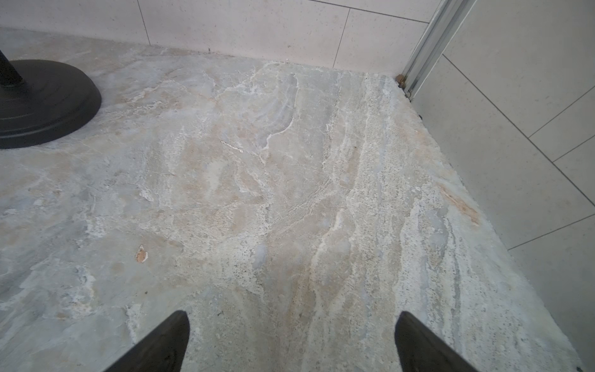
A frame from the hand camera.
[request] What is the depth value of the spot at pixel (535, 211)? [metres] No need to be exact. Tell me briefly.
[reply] Along the camera's viewing axis, the spot at pixel (535, 211) is 0.22 metres out.
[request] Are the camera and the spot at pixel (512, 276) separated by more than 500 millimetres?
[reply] no
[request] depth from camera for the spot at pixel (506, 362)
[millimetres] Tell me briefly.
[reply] From the lens, the spot at pixel (506, 362) is about 164 millimetres away.
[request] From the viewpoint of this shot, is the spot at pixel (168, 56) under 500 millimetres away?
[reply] yes
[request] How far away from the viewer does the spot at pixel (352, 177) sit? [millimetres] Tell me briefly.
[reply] The spot at pixel (352, 177) appears at a camera distance of 250 millimetres.
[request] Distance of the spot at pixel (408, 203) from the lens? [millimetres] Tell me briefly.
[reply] From the lens, the spot at pixel (408, 203) is about 245 millimetres away.
